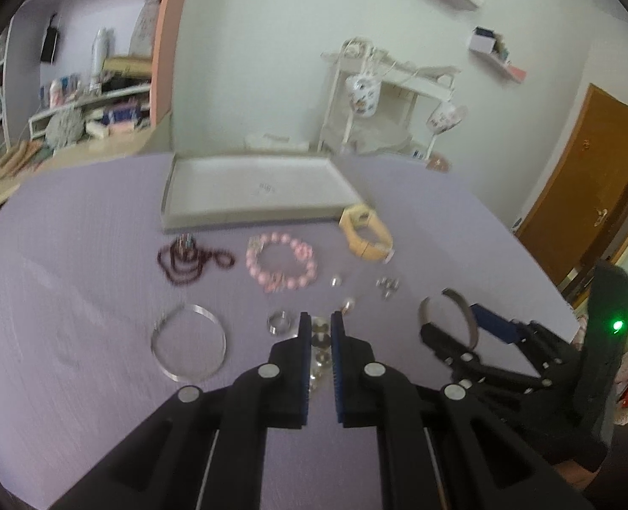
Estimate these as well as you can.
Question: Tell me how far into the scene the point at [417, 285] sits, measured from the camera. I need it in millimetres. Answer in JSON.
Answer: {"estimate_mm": 308}

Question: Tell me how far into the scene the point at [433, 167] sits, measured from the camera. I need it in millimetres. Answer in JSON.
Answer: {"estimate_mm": 1125}

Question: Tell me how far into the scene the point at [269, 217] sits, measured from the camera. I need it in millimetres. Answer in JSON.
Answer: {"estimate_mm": 322}

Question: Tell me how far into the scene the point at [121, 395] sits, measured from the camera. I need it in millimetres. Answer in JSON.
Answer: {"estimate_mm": 143}

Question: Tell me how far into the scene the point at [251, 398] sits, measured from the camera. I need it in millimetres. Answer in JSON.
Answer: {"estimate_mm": 62}

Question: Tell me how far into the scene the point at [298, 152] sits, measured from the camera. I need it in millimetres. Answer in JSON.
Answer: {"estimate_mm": 469}

